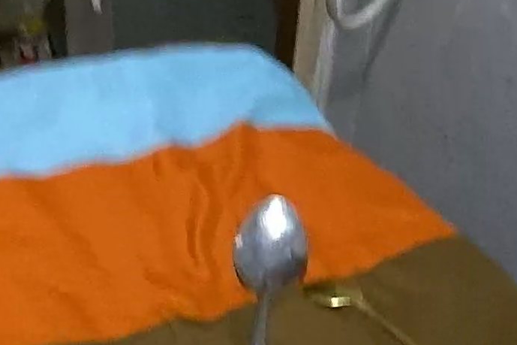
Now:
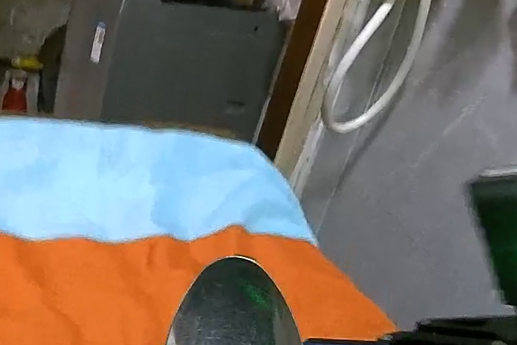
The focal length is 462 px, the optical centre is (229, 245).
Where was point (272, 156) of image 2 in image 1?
[288, 62]
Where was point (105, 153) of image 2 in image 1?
[105, 84]
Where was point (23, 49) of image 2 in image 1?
[26, 16]
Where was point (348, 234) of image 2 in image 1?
[381, 128]
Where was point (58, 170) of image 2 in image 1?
[60, 110]
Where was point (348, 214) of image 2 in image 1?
[377, 108]
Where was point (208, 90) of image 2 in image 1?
[215, 13]
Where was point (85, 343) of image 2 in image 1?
[98, 256]
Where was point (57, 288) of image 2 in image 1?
[69, 213]
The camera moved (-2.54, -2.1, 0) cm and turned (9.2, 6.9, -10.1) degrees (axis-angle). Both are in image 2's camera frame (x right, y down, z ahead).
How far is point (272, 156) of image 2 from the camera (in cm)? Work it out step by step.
In image 1: (288, 62)
Lens distortion: too large to triangulate
Estimated depth ≈ 102.2 cm
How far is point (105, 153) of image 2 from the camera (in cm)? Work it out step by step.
In image 1: (105, 84)
Lens distortion: too large to triangulate
Estimated depth ≈ 36.9 cm
